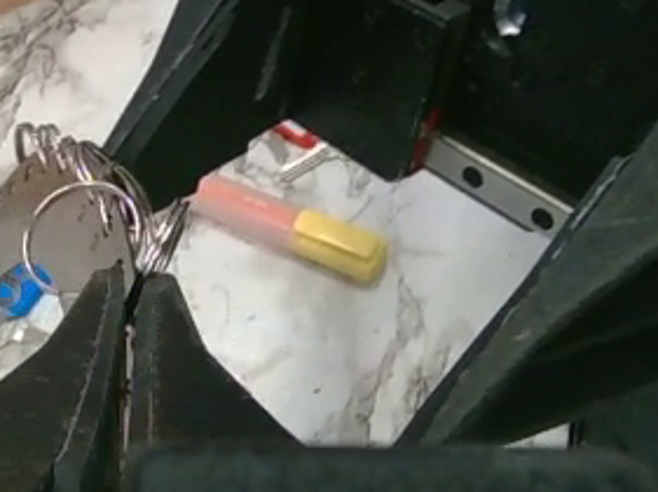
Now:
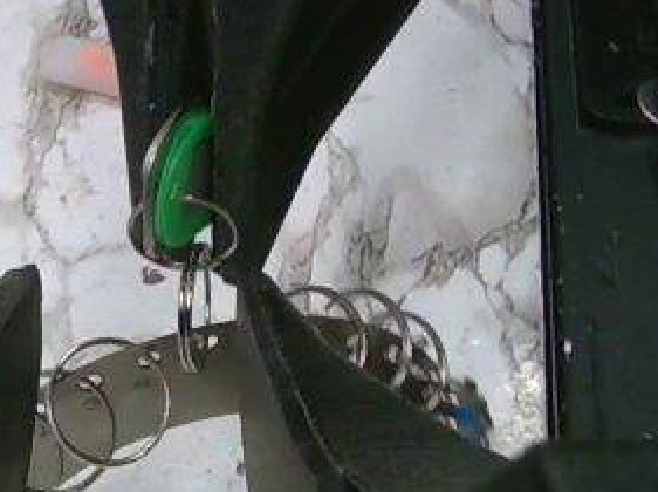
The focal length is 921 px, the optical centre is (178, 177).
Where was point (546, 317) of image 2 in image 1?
hidden
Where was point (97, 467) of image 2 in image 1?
out of view
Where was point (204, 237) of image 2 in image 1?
hidden
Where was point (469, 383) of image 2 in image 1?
out of view
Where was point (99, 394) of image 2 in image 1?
hidden
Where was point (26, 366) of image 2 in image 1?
on the gripper
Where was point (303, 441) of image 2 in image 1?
on the gripper
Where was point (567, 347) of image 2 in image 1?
out of view
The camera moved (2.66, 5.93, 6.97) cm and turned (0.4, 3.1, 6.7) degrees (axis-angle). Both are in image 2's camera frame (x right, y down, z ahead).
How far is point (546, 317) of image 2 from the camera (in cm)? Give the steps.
In image 1: hidden, so can't triangulate
Depth by eye ≈ 31.8 cm
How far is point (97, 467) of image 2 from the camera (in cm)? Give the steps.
In image 1: out of view, so can't triangulate
Depth by eye ≈ 30.1 cm
